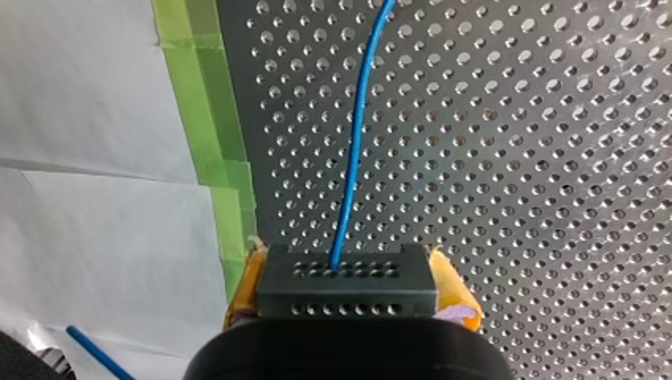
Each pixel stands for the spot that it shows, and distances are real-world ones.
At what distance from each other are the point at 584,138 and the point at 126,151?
0.372 metres

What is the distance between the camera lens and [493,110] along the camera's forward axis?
1.127 ft

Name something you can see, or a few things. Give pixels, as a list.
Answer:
- connector [346, 279]

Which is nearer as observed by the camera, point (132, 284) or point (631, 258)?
point (631, 258)

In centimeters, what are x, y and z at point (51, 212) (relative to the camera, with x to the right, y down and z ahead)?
(-28.9, 1.0, 48.3)

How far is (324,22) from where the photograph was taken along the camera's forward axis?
336 mm

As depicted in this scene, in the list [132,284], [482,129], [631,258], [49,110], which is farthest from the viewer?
[132,284]

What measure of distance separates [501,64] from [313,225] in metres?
0.202

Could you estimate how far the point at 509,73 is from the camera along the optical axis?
332 mm

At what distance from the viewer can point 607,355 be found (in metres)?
0.435

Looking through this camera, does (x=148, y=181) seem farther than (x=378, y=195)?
Yes

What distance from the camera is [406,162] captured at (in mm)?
380

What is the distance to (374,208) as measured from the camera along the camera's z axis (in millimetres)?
403

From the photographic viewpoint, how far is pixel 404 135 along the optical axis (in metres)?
0.366

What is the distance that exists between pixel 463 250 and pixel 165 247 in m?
0.288

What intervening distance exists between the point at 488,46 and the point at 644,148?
0.133 m

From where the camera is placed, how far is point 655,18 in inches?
11.67

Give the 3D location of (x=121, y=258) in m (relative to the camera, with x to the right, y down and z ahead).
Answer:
(-0.228, 0.058, 0.503)
